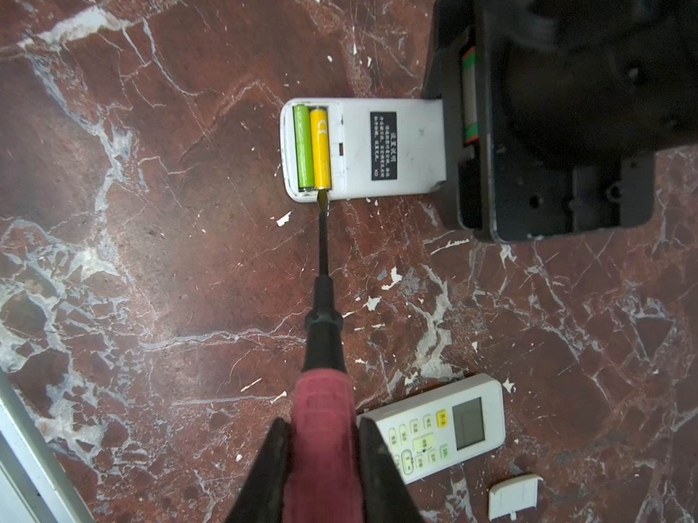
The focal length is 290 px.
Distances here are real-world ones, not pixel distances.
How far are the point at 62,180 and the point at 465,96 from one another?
0.203m

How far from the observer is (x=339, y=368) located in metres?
0.087

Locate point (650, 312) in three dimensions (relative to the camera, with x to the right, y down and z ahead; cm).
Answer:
(27.2, 4.4, 29.9)

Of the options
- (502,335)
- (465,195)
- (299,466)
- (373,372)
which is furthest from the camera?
(502,335)

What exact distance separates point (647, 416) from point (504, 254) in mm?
236

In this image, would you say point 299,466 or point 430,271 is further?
point 430,271

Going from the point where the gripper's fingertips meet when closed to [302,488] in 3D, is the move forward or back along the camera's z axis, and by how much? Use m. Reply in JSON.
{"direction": "back", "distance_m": 0.022}

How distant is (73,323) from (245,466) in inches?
5.55

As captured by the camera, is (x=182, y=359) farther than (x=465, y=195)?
Yes

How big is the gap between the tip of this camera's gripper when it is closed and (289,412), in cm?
12.5

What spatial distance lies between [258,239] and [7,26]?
0.159 m

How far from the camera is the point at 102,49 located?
146 mm

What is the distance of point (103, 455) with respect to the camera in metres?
0.170

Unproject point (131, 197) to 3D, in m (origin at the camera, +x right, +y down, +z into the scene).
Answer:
(-0.126, -0.035, 0.159)

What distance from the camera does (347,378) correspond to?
0.286 feet

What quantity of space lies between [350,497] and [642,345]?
13.94 inches

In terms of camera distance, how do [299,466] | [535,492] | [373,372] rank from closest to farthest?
[299,466]
[373,372]
[535,492]

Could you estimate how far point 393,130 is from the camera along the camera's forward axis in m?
0.182

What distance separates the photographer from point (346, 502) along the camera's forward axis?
71 millimetres

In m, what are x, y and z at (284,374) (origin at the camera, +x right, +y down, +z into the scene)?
(-0.045, 0.073, 0.200)

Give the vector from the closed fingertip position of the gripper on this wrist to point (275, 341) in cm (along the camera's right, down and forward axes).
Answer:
(-3.9, 0.0, 10.2)

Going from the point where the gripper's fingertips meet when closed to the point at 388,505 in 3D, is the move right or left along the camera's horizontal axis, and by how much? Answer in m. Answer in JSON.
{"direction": "right", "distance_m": 0.019}

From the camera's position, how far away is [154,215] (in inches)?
6.44

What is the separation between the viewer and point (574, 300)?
270 millimetres

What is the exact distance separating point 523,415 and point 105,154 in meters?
0.357

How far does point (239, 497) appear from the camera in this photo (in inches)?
2.45
